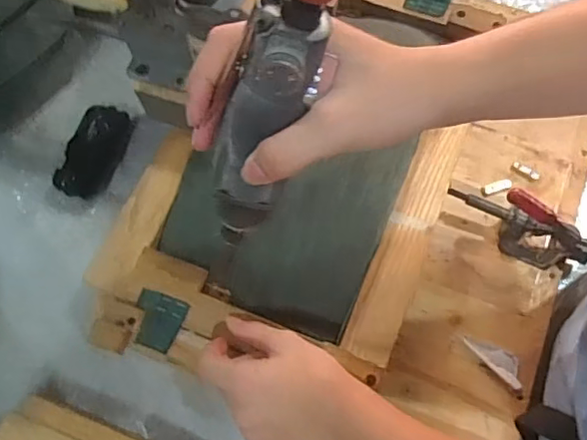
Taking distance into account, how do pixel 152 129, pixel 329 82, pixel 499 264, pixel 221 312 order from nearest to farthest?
pixel 329 82
pixel 221 312
pixel 499 264
pixel 152 129

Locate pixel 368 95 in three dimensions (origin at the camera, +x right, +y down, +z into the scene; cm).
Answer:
(4.0, -6.6, 29.9)

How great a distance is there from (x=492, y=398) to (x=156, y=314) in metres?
0.323

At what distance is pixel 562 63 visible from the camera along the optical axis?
0.314 meters

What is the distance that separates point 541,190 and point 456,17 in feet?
0.693

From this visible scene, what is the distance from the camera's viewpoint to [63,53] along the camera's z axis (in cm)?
67.1

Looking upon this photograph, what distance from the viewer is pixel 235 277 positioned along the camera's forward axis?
0.527 metres

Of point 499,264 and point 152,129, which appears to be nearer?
point 499,264

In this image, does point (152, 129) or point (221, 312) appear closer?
point (221, 312)

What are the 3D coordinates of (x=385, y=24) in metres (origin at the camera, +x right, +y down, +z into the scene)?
(0.103, -0.218, 0.630)

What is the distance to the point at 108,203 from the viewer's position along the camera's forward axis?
2.020ft

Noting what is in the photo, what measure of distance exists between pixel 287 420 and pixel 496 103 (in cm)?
26.8

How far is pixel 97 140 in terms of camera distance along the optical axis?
630mm

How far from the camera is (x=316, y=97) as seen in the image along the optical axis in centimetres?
30.2

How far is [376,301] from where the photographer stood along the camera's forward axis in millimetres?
508

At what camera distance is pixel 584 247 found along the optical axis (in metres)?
0.550

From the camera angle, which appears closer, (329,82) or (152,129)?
(329,82)

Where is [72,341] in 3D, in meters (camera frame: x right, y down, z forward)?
(-0.224, 0.124, 0.566)

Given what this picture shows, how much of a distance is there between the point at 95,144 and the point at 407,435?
452 mm

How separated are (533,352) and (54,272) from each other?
500 mm

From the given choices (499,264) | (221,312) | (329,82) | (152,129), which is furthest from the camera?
(152,129)

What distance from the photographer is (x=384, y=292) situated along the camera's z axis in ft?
1.674

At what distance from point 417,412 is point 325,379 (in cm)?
14.7
